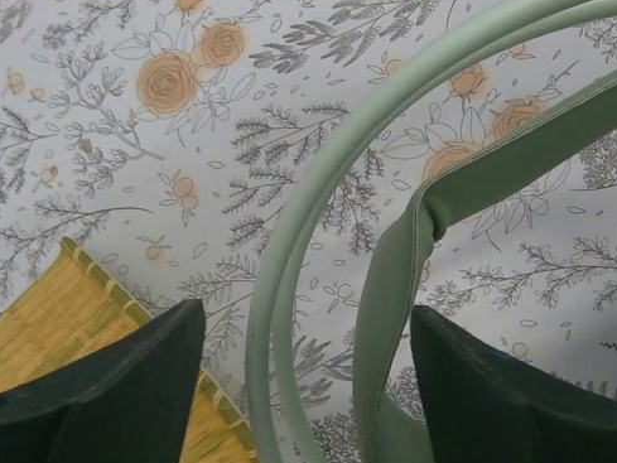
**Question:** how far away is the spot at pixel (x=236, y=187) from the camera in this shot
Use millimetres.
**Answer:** It's roughly 288 millimetres from the lens.

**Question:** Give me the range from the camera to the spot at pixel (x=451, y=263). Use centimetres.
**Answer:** Its depth is about 26.0 centimetres.

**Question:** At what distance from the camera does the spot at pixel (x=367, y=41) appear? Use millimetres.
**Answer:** 282 millimetres from the camera.

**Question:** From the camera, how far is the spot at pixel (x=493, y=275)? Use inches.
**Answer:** 10.1 inches, roughly.

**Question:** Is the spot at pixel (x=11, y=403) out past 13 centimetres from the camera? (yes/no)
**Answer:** No

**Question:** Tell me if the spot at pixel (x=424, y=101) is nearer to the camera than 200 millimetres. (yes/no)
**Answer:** No

